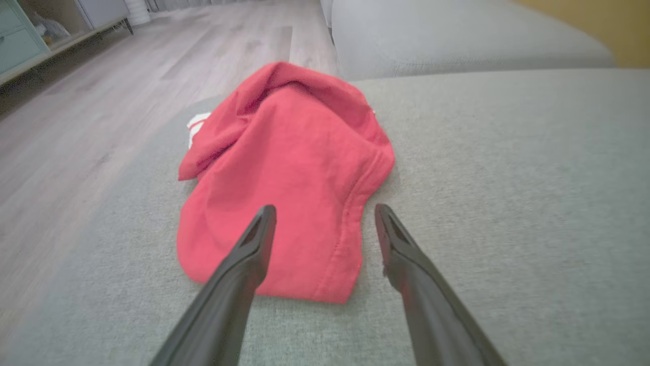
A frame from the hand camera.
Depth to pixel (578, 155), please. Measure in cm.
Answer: 20.6
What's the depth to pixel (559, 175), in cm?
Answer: 19.3
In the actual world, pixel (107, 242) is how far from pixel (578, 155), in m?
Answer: 0.411
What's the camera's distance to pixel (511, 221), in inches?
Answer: 6.7
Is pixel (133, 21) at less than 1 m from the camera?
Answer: No.
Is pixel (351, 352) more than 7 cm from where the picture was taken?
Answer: Yes.
